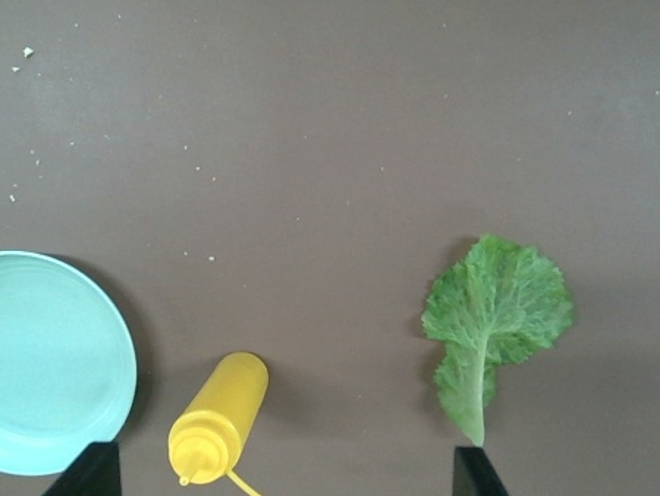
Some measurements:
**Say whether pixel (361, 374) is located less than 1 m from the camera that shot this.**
yes

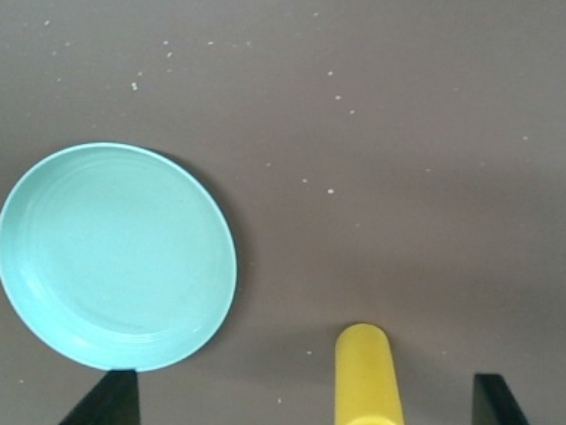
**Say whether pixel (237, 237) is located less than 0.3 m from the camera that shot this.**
no

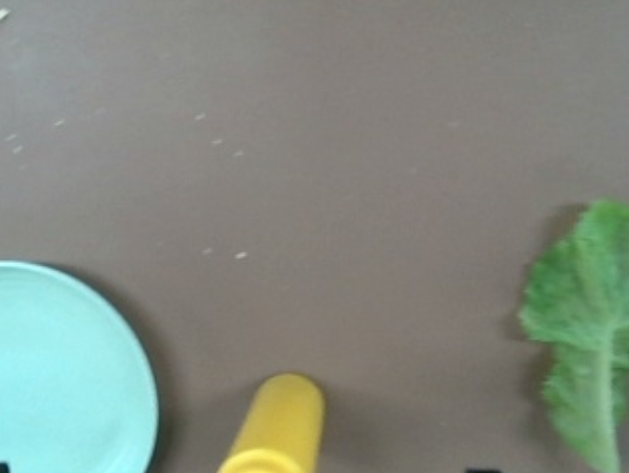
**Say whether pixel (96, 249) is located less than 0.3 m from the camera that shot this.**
no

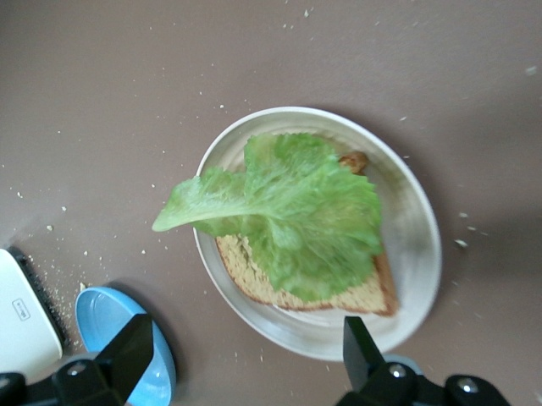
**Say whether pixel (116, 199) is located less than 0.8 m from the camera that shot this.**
yes

